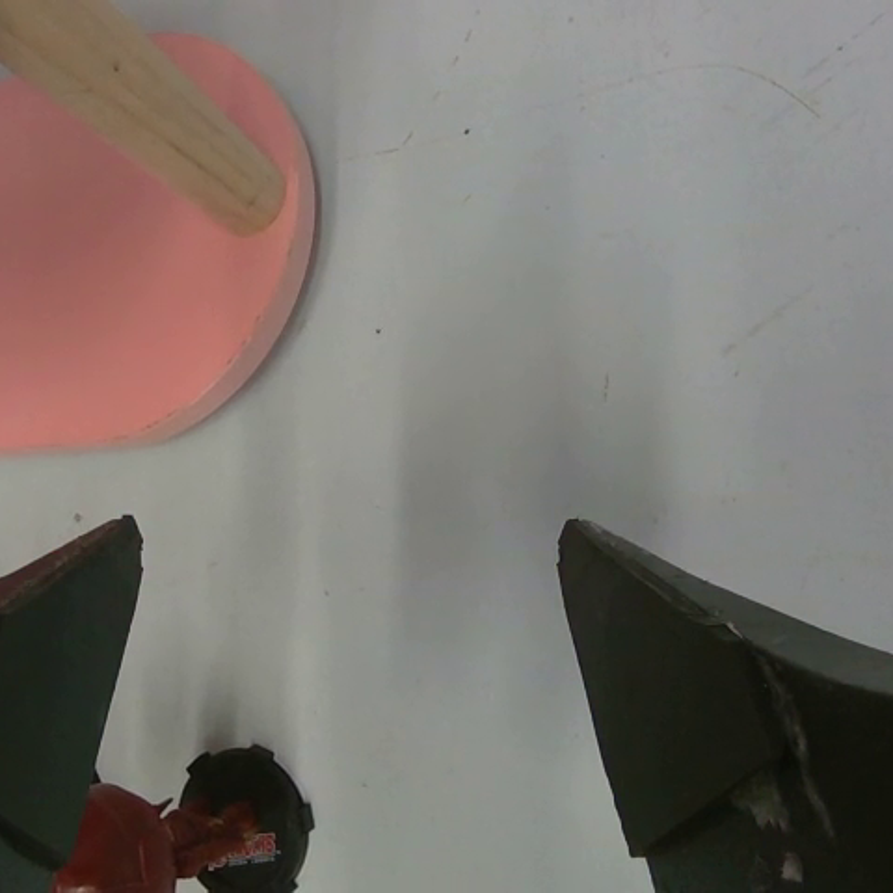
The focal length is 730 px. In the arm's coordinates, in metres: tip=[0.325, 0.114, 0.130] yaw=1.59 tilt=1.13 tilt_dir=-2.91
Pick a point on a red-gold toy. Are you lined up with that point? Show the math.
Red-gold toy: at (151, 839)
Where the gripper would land if lowered straight down: (486, 560)
Offset right in the picture ≈ -0.083 m
Offset up in the picture ≈ -0.081 m
Picture right, in the arm's axes = (cos(yaw), sin(yaw)) = (cos(1.59), sin(1.59)) = (-0.019, 1.000)
Picture up, in the arm's axes = (-sin(yaw), cos(yaw)) = (-1.000, -0.019)
Move = offset right × picture right + offset up × picture up = -0.083 × (-0.019, 1.000) + (-0.081) × (-1.000, -0.019) = (0.083, -0.081) m
New position = tip + move = (0.325, 0.114) + (0.083, -0.081) = (0.408, 0.033) m
Length of the move = √(0.083² + (-0.081)²) = 0.116 m
Lined up (within 0.02 m)? 0.116 ≥ 0.02, so no
